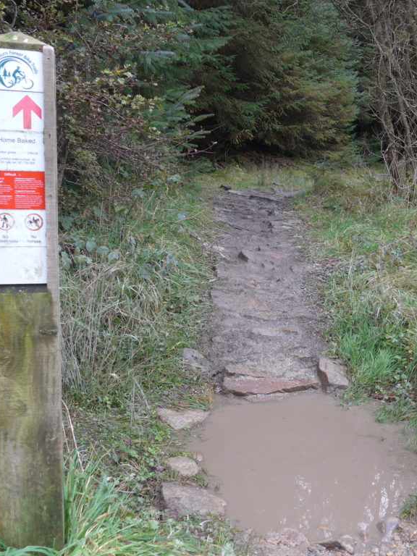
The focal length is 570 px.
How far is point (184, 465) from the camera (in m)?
3.089
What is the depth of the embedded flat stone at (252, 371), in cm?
421.1
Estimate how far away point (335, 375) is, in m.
4.184
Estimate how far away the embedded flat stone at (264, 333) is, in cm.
474.6
